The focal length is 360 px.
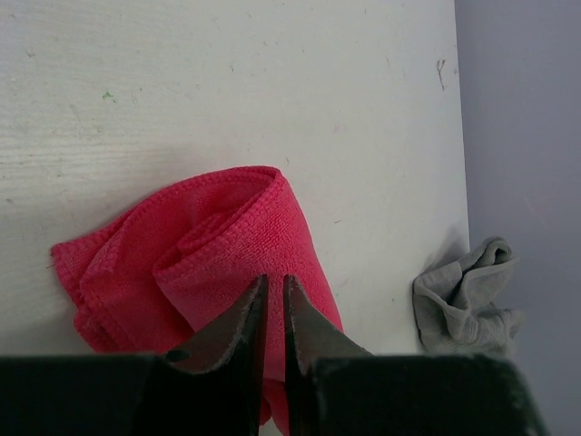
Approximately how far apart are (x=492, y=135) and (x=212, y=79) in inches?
22.50

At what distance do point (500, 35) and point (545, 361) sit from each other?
1.912 feet

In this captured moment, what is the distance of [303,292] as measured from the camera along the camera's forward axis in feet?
0.396

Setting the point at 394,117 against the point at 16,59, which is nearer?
the point at 16,59

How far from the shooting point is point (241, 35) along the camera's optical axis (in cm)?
23.8

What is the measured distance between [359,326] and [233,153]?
214mm

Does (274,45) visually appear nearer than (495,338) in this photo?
Yes

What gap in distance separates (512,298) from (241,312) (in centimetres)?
70.7

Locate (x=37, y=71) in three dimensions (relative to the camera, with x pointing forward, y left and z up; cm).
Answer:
(15.2, 11.2, 6.5)

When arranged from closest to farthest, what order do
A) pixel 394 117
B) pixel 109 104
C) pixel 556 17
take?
pixel 109 104 < pixel 394 117 < pixel 556 17

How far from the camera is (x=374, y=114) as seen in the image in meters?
0.375

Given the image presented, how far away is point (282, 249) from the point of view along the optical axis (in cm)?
15.6

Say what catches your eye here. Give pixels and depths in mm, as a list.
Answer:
- pink towel (227, 236): 144 mm

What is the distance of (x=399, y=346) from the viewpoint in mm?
420

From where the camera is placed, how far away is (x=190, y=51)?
208 mm

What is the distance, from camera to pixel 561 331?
616mm

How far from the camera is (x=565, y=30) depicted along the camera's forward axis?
21.04 inches

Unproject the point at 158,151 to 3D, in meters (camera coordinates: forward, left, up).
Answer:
(0.193, 0.076, 0.038)
